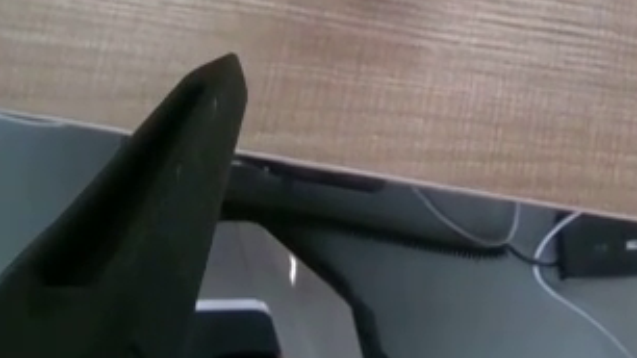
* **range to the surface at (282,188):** 102.8 centimeters
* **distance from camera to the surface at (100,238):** 8.9 centimeters
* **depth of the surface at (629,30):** 27.3 centimeters
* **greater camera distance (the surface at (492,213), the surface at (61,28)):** the surface at (492,213)
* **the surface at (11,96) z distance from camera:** 31.6 centimeters
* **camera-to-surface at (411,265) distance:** 99.7 centimeters
